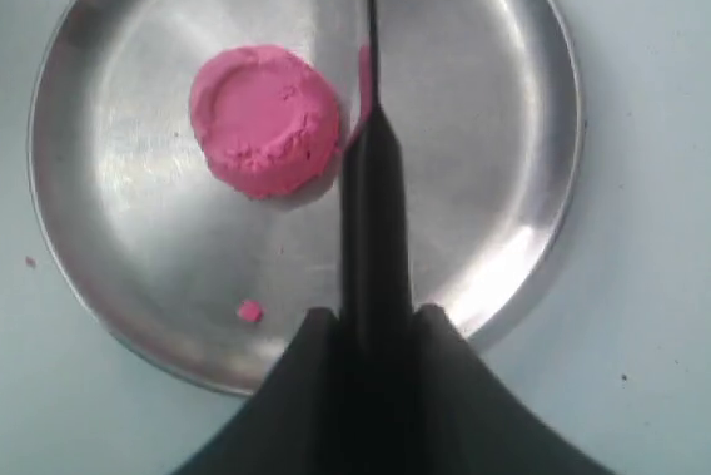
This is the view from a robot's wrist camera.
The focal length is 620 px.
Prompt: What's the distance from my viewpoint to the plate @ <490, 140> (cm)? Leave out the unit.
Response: 29.5

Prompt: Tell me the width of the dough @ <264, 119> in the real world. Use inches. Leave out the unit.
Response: 2.7

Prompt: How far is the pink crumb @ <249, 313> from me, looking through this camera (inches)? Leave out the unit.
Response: 11.4

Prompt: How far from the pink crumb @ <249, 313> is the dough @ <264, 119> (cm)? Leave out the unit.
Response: 9.1

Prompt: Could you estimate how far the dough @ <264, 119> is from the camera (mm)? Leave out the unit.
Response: 283

